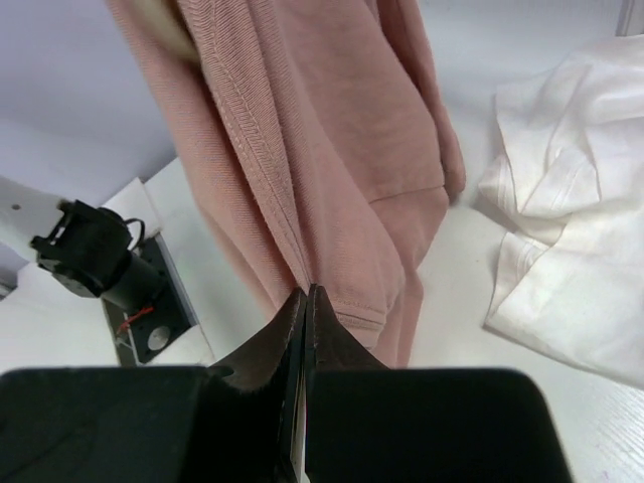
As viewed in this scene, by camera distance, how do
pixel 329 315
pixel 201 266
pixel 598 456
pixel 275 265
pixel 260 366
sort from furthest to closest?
pixel 201 266 → pixel 598 456 → pixel 275 265 → pixel 329 315 → pixel 260 366

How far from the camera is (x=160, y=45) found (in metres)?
0.115

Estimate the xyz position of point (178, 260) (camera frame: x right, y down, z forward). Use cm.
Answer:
(-20.0, 2.2, 54.5)

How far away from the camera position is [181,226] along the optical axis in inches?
23.10

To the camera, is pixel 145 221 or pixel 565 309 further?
pixel 145 221

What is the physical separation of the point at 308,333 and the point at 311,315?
0.044 feet

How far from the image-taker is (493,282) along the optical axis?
0.342 meters

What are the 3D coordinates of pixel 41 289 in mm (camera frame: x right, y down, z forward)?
(-471, 75, 655)

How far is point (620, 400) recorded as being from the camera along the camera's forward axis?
262 millimetres

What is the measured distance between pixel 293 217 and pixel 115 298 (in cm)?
41.6

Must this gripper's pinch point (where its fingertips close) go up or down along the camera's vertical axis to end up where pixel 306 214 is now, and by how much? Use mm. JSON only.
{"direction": "up", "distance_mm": 30}

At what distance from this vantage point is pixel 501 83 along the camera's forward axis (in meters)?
0.468

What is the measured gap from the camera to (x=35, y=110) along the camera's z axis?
581 millimetres

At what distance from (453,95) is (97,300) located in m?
0.567

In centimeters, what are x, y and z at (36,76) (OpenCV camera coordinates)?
(-41.0, -23.9, 56.0)

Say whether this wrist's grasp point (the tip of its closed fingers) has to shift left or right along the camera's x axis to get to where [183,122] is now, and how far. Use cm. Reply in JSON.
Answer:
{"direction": "left", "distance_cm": 3.9}

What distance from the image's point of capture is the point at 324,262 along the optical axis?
0.515 ft

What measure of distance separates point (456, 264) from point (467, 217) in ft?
0.170

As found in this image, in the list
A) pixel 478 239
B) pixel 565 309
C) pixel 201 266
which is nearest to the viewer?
pixel 565 309

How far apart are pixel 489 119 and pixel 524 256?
20.1cm

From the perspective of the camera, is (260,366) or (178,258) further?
(178,258)

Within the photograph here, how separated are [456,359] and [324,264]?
214 mm

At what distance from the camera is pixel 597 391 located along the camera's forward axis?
27.0cm

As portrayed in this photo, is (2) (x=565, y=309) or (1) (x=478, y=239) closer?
(2) (x=565, y=309)

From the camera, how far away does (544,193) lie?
327mm

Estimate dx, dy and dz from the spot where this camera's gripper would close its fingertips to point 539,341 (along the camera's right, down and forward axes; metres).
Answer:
(0.167, 0.054, 0.147)

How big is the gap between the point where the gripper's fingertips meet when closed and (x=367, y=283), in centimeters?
3.9
